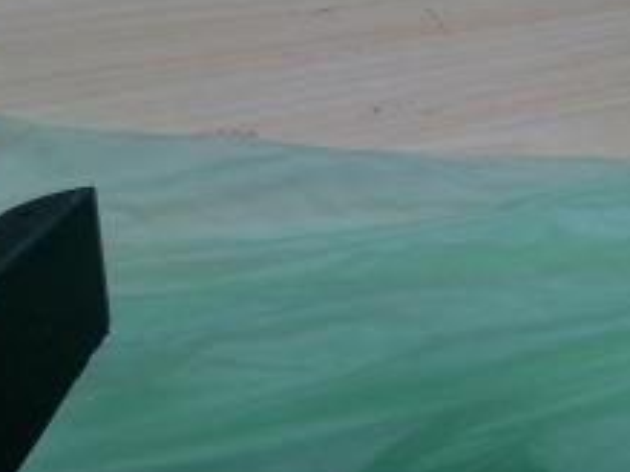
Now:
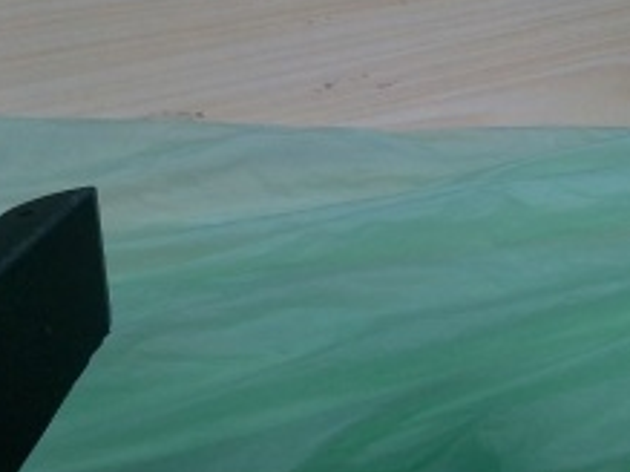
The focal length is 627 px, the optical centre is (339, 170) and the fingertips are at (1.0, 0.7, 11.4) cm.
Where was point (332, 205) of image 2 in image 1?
[382, 226]
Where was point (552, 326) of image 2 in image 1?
[599, 351]
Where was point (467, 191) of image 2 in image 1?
[513, 218]
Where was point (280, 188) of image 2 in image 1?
[331, 208]
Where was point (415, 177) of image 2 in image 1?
[462, 202]
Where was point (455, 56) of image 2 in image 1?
[498, 86]
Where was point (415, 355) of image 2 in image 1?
[467, 372]
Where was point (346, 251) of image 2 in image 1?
[397, 271]
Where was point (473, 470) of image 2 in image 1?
out of view
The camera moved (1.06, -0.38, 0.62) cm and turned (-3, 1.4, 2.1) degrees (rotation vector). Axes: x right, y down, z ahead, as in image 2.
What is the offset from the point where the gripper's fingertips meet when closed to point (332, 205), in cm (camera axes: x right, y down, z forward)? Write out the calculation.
Match in image 1: (382, 226)
Lens distortion: small
Without the rotation = (382, 226) rotated by (3, -1.4, -2.1) degrees = (368, 192)
Shift in x = 368 − 332 = 36 px
Pixels from centre = 368 − 339 = 29 px
Depth = (focal length × move right − pixels from centre × move ahead) / shift = (627 × 1.06 − 29 × 0.62) / 36 = (664.62 − 17.98) / 36 = 646.64 / 36 = 18.0 cm
Right of the camera = (x − centre x) × depth / focal length = (332 − 339) × 18.0 / 627 = -0.2 cm
Down from the camera = (y − centre y) × depth / focal length = (205 − 170) × 18.0 / 627 = 1.0 cm
From the fingertips = (right, down, depth) − fingertips = (-0.2, 1.0, 18.0) − (1.0, 0.7, 11.4) = (-1.2, 0.3, 6.6) cm
Between the fingers? no
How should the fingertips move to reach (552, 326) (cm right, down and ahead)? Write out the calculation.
Match in image 1: (599, 351)
Lens distortion: small
Without the rotation = (599, 351) rotated by (3, -1.4, -2.1) degrees = (584, 305)
Shift in x = 584 − 552 = 32 px
Pixels from centre = 584 − 339 = 245 px
Depth = (focal length × move right − pixels from centre × move ahead) / shift = (627 × 1.06 − 245 × 0.62) / 32 = (664.62 − 151.9) / 32 = 512.72 / 32 = 16.0 cm
Right of the camera = (x − centre x) × depth / focal length = (552 − 339) × 16.0 / 627 = 5.4 cm
Down from the camera = (y − centre y) × depth / focal length = (326 − 170) × 16.0 / 627 = 4.0 cm
From the fingertips = (right, down, depth) − fingertips = (5.4, 4.0, 16.0) − (1.0, 0.7, 11.4) = (4.4, 3.3, 4.6) cm
Between the fingers? no
